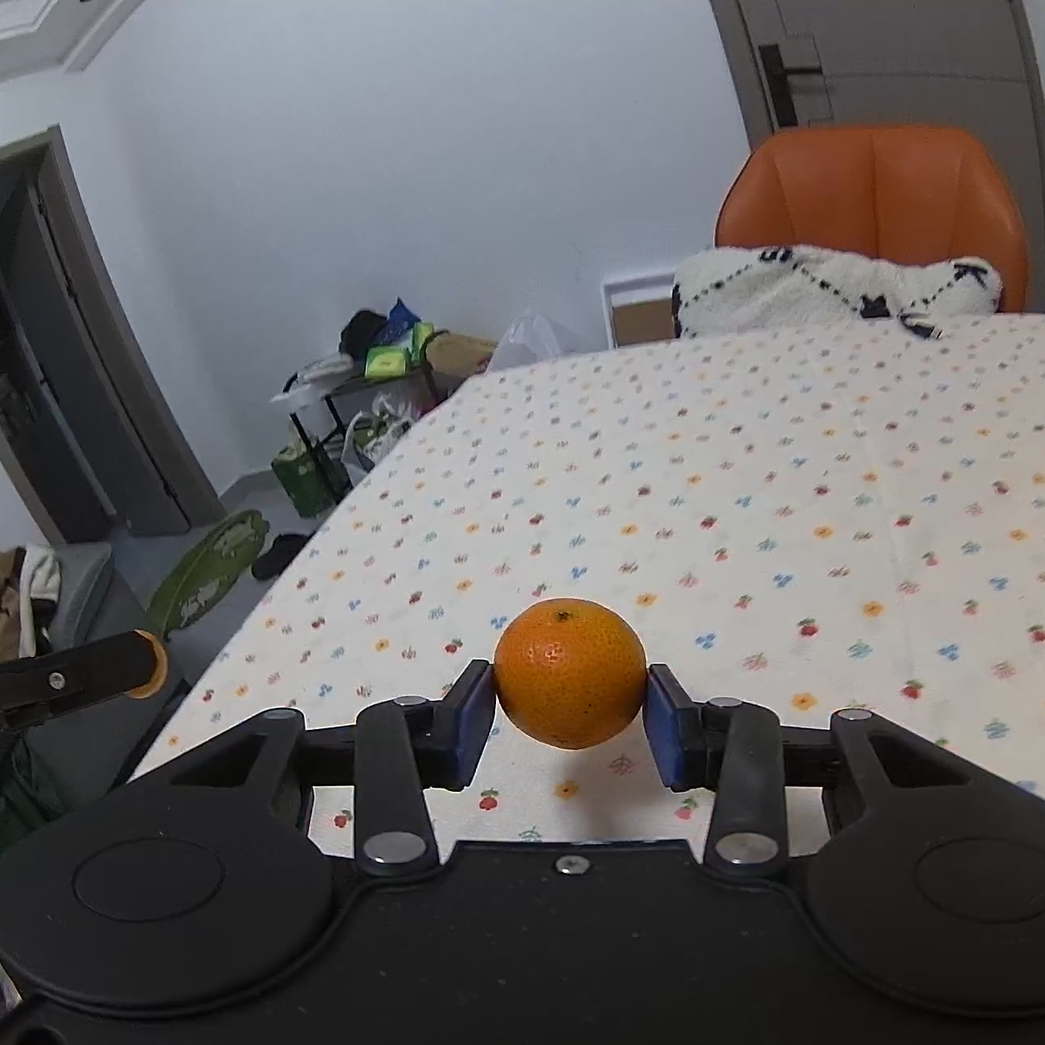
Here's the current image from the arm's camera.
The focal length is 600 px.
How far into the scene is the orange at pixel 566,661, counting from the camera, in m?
0.125 m.
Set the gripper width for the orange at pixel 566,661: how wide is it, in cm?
3.4 cm.
